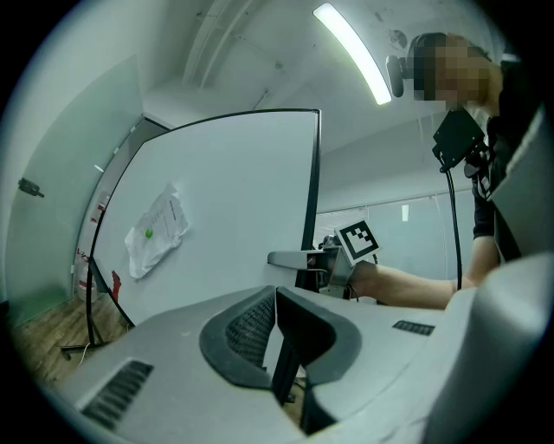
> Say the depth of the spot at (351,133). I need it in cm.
207.6cm
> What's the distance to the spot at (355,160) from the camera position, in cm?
223.9cm
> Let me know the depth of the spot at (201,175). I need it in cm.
32.4cm
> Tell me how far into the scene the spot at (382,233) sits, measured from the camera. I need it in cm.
165.7cm
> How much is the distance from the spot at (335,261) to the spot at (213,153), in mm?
414mm
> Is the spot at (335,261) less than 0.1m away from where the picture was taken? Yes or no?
no
